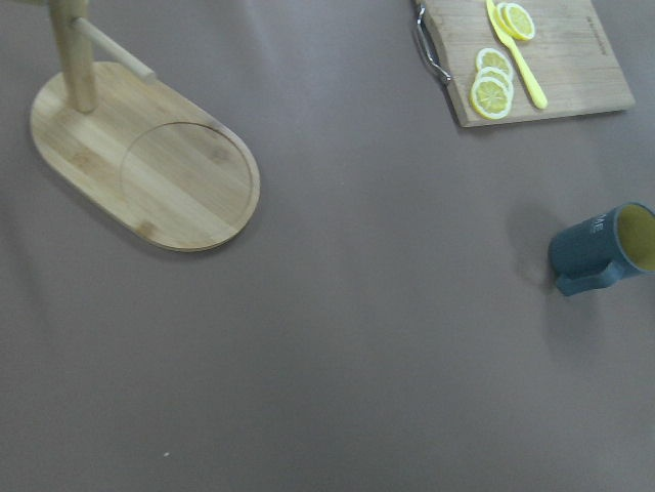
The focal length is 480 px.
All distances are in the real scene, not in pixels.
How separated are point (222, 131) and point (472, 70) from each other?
340mm

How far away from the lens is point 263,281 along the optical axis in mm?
454

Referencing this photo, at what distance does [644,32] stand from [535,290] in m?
0.567

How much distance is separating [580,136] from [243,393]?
22.79 inches

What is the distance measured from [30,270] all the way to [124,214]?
8.5 centimetres

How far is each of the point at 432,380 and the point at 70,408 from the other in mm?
329

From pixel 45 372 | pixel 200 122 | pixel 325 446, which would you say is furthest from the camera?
pixel 200 122

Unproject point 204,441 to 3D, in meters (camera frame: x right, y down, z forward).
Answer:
(-0.104, 0.161, 0.398)

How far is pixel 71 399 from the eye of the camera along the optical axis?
0.372m

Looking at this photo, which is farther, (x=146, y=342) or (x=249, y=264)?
(x=249, y=264)

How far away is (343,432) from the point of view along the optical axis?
44.1 centimetres

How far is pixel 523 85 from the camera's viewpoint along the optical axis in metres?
0.635

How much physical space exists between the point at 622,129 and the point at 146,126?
67.2cm

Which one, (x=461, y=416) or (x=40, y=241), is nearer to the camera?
(x=40, y=241)

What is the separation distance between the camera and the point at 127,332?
15.76 inches

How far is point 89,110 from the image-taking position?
428 millimetres

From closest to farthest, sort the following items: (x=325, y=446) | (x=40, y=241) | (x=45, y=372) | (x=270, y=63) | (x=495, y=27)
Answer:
1. (x=45, y=372)
2. (x=40, y=241)
3. (x=325, y=446)
4. (x=270, y=63)
5. (x=495, y=27)

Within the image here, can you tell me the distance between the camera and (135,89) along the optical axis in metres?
0.452

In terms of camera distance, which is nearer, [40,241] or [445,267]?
[40,241]

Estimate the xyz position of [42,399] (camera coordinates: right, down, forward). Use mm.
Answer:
(-220, 116, 365)

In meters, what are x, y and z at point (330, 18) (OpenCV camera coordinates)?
(0.002, -0.276, 0.573)

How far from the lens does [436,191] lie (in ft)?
1.829

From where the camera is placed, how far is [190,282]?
43.1cm
